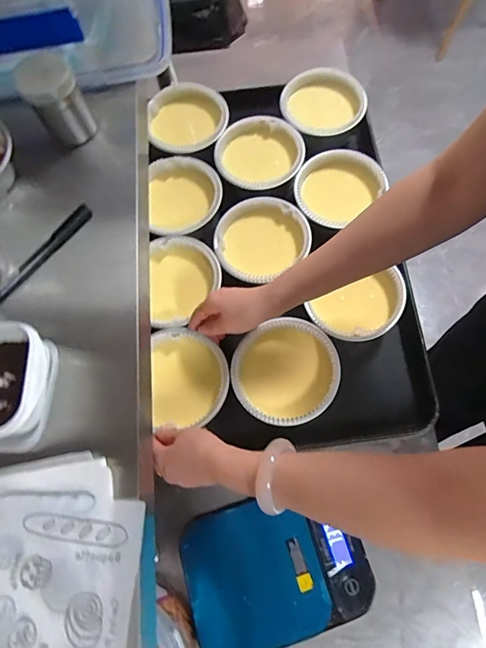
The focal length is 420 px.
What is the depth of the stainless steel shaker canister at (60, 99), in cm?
42.6
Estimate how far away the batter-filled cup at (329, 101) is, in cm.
69.6
